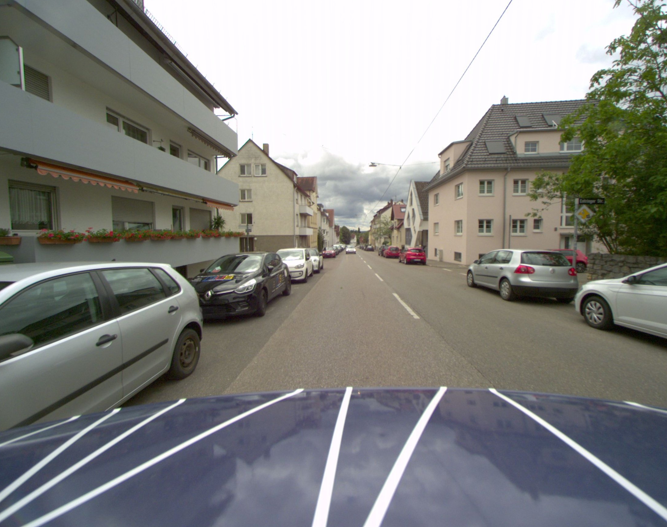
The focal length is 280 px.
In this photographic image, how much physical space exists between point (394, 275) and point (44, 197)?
1300 centimetres

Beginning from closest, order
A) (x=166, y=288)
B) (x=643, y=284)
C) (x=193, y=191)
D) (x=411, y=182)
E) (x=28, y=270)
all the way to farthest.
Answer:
(x=166, y=288) < (x=643, y=284) < (x=28, y=270) < (x=193, y=191) < (x=411, y=182)

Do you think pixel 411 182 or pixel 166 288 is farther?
pixel 411 182

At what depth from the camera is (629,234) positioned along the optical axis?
8.51 m

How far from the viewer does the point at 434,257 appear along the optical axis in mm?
27933

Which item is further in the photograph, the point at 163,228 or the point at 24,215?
the point at 163,228

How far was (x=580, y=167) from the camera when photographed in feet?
29.6

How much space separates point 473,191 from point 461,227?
10.2ft

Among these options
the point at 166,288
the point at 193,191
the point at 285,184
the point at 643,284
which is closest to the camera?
the point at 166,288

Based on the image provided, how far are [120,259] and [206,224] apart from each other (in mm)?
7605

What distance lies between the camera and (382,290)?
9.85 meters

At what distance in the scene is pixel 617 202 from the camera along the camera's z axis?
8137mm

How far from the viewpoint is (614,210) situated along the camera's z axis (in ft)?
25.3

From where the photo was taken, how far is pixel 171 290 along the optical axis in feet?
11.9

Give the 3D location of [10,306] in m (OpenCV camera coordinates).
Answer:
(-2.13, 0.28, 2.01)

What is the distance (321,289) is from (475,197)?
593 inches

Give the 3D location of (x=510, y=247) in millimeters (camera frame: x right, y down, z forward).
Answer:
(12890, -1185, 19395)

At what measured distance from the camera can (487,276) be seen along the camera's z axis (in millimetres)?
8527

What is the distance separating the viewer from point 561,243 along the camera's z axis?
19.0 m

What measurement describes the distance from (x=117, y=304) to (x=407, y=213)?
4160 centimetres

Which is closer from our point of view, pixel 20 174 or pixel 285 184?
pixel 20 174

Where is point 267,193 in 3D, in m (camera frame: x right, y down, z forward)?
(-7.09, -7.56, 30.30)

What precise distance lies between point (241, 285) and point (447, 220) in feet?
73.1
